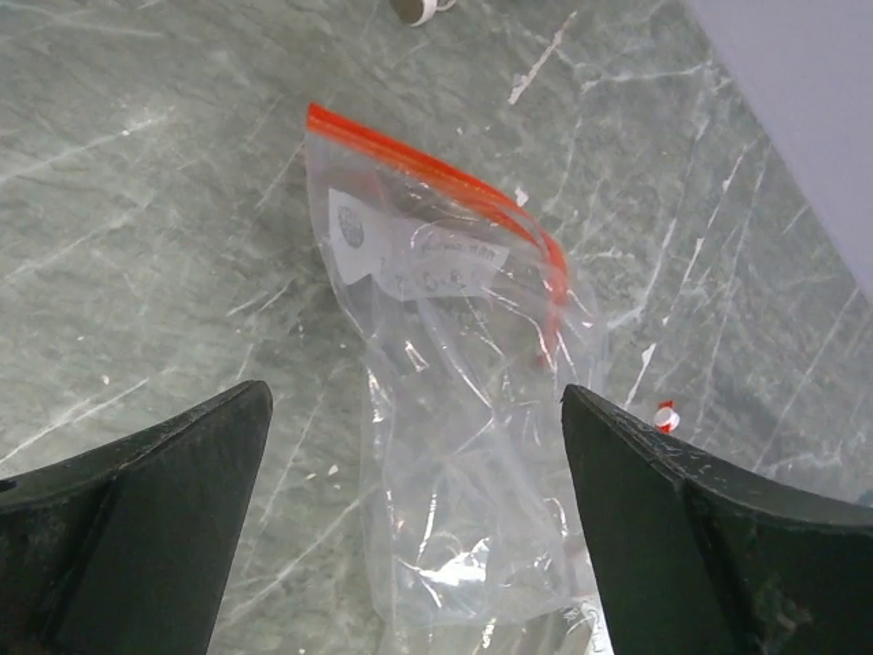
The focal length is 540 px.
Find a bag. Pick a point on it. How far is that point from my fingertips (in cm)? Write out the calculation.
Where the fingertips would meet: at (439, 398), depth ≈ 14.9 cm
Bag: at (468, 307), depth ≈ 34.3 cm
Ahead = object depth − fingertip depth = 34.3 − 14.9 = 19.4 cm
Right of the fingertips ≈ 2.0 cm
Down from the fingertips ≈ -3.4 cm
Total distance = √(ahead² + right² + down²) = √(19.4² + 2.0² + (-3.4)²) = 19.8 cm
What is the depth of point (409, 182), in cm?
31.8
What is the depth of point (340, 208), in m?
0.304
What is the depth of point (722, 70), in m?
0.497
